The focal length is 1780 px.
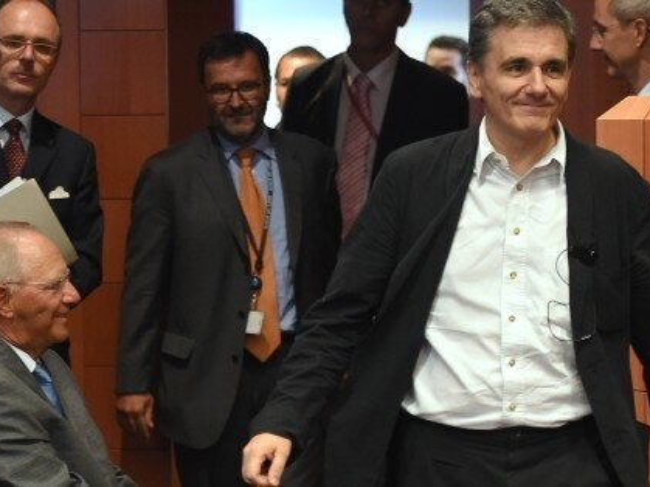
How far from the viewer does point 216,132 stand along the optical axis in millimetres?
5074

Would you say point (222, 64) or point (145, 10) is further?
point (145, 10)

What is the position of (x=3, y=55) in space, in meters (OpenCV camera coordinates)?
(-0.83, -0.48, 4.57)

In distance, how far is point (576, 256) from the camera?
3233 mm

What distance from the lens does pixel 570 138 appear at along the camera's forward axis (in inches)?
132

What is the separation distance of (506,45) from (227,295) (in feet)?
5.92

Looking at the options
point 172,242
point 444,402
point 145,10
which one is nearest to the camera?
point 444,402

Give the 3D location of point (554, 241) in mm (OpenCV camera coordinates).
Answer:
(420, -4, 3252)

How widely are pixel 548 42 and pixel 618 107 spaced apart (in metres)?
1.68

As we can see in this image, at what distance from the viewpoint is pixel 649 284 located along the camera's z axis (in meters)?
3.29

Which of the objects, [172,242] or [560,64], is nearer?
[560,64]

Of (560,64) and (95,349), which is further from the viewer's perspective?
(95,349)

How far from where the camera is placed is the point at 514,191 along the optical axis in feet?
10.8

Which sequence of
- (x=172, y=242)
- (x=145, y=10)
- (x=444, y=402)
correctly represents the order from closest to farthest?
(x=444, y=402), (x=172, y=242), (x=145, y=10)

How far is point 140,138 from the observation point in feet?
19.8

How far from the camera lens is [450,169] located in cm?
331

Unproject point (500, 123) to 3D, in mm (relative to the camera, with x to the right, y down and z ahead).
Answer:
(327, -224, 3315)

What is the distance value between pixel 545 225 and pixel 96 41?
120 inches

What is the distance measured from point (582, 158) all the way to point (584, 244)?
0.18m

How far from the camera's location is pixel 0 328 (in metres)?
3.71

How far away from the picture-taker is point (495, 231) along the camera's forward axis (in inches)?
128

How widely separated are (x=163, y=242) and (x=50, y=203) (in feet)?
1.47

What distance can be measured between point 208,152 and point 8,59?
0.68 m
